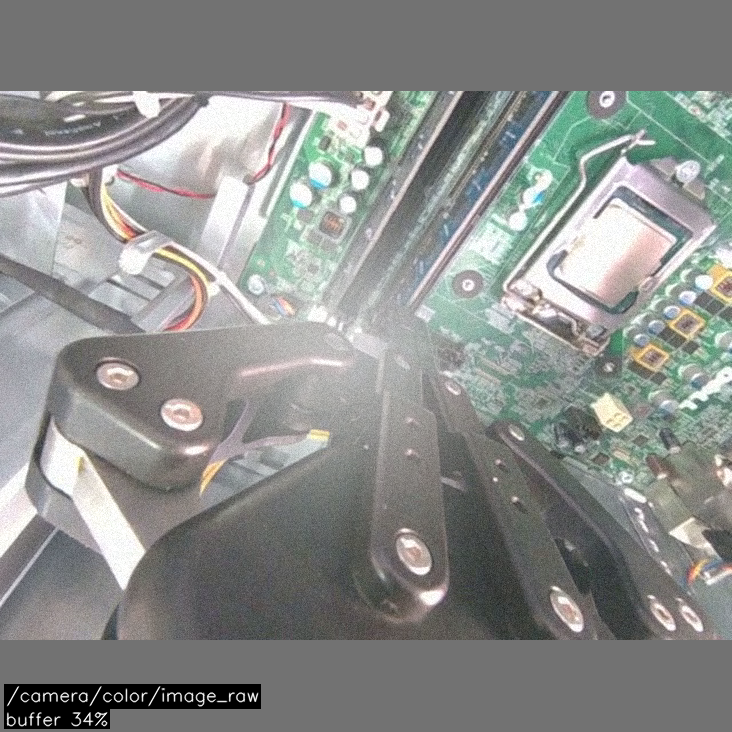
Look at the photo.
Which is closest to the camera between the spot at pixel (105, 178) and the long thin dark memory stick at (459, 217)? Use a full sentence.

Measured from the camera, the closer of the spot at pixel (105, 178) and the long thin dark memory stick at (459, 217) is the spot at pixel (105, 178).

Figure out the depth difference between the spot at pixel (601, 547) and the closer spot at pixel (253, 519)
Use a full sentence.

In this image, the spot at pixel (601, 547) is behind the spot at pixel (253, 519) by roughly 2.9 cm.

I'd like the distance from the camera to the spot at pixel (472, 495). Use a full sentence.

The distance between the lens and the spot at pixel (472, 495) is 9.1 cm.

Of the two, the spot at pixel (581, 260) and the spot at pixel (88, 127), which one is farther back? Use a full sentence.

Between the spot at pixel (581, 260) and the spot at pixel (88, 127), the more distant from the lens is the spot at pixel (581, 260).

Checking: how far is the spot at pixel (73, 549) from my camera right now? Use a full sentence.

The camera sees the spot at pixel (73, 549) at a depth of 17.3 cm.

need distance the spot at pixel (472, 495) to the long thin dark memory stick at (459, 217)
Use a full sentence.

The distance of the spot at pixel (472, 495) from the long thin dark memory stick at (459, 217) is about 10.4 cm.

